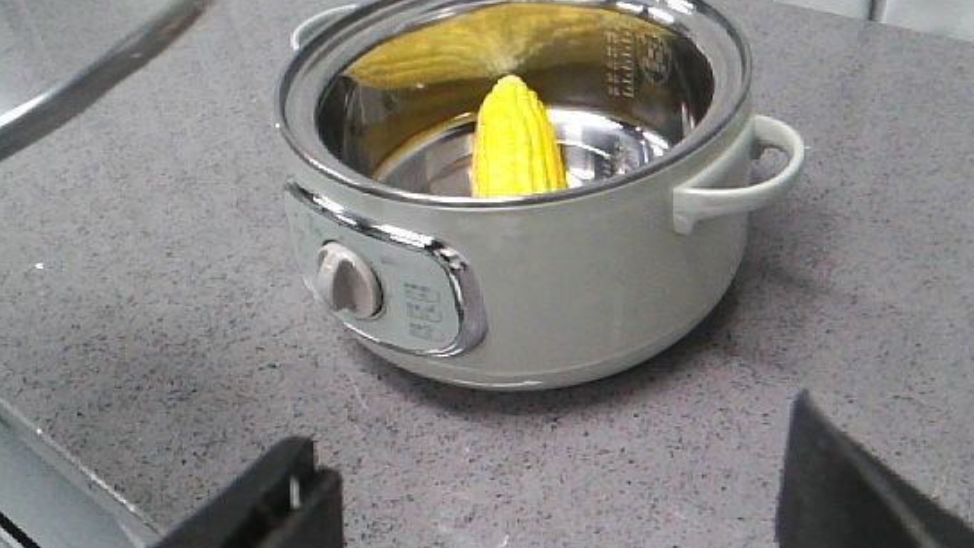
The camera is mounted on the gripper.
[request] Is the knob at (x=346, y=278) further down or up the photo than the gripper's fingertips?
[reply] up
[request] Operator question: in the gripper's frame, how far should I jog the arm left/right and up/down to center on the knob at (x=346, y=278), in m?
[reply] 0.092 m left, then 0.081 m down
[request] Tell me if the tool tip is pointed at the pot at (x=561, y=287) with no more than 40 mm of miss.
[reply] no
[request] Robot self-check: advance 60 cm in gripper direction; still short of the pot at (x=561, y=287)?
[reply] no
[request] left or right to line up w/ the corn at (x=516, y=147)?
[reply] left
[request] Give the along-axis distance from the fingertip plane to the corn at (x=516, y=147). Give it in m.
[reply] about 0.354 m
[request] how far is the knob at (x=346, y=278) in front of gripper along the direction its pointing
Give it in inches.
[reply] about 10.8 in
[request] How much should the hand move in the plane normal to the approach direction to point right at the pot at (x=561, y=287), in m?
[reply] 0.006 m right, then 0.079 m down
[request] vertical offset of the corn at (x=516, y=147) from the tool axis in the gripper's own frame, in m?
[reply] 0.039 m down
